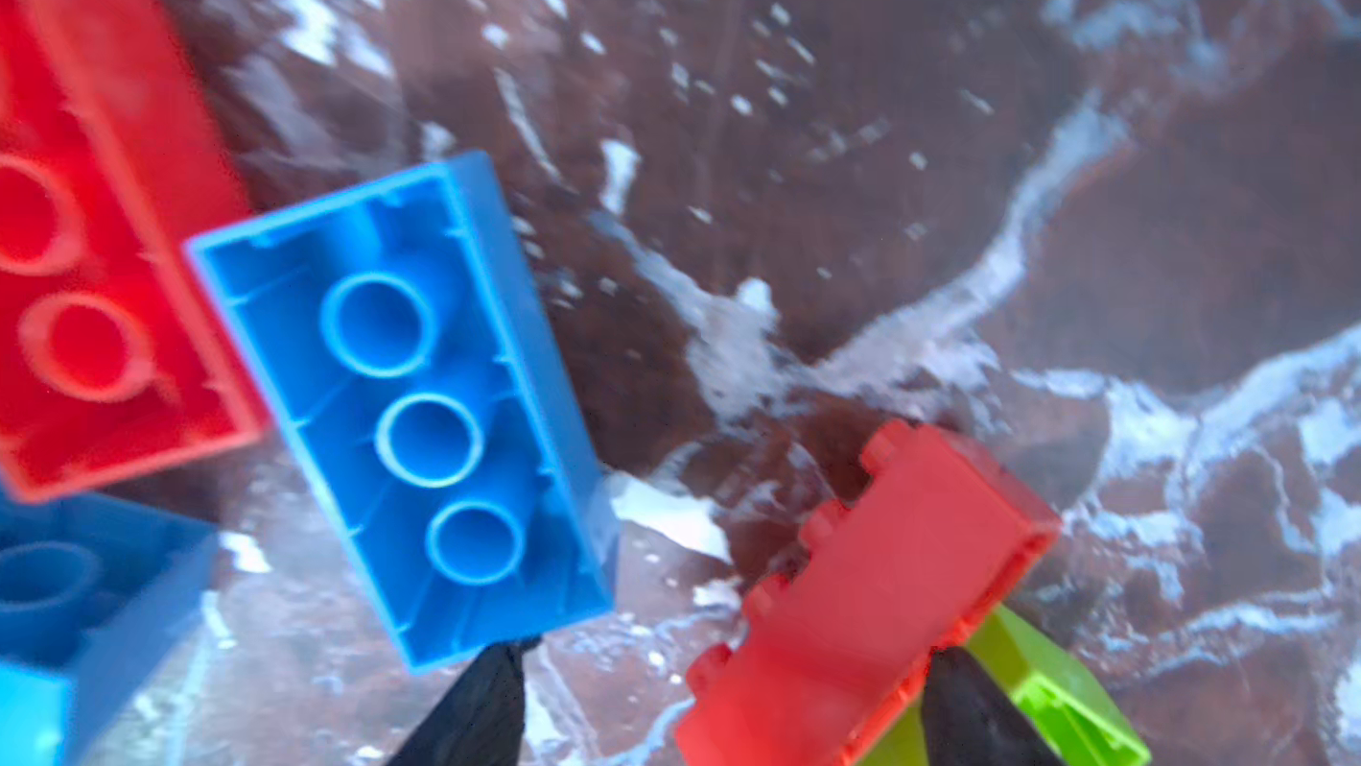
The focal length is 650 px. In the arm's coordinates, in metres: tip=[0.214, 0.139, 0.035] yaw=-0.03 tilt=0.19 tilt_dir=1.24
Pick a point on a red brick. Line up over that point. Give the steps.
Red brick: at (856, 623)
Where the gripper would land: (699, 548)
Error right in the image ≈ 0.022 m
Error up in the image ≈ 0.006 m (measured in the arm's xy plane; from this camera angle, the point appears below the landing spot)
Image right, in the arm's axes = (cos(yaw), sin(yaw)) = (cos(-0.03), sin(-0.03)) = (1.000, -0.030)
Image up, in the arm's axes = (-sin(yaw), cos(yaw)) = (0.030, 1.000)
Move = error right * image right + error up * image up = 0.022 * (1.000, -0.030) + 0.006 * (0.030, 1.000) = (0.022, 0.005) m
Target = tip + move = (0.214, 0.139) + (0.022, 0.005) = (0.236, 0.144) m
Distance to move = sqrt(0.022^2 + 0.005^2) = 0.023 m
Already lined up (within 0.02 m)? 0.023 >= 0.02, so no
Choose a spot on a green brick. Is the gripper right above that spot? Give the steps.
Green brick: at (1054, 711)
Where the gripper would land: (699, 548)
Error right in the image ≈ 0.065 m
Error up in the image ≈ -0.026 m
Image right, in the arm's axes = (cos(yaw), sin(yaw)) = (cos(-0.03), sin(-0.03)) = (1.000, -0.030)
Image up, in the arm's axes = (-sin(yaw), cos(yaw)) = (0.030, 1.000)
Move = error right * image right + error up * image up = 0.065 * (1.000, -0.030) + (-0.026) * (0.030, 1.000) = (0.064, -0.028) m
Target = tip + move = (0.214, 0.139) + (0.064, -0.028) = (0.278, 0.111) m
Distance to move = sqrt(0.064^2 + (-0.028)^2) = 0.070 m
Lined up (within 0.02 m)? 0.070 >= 0.02, so no
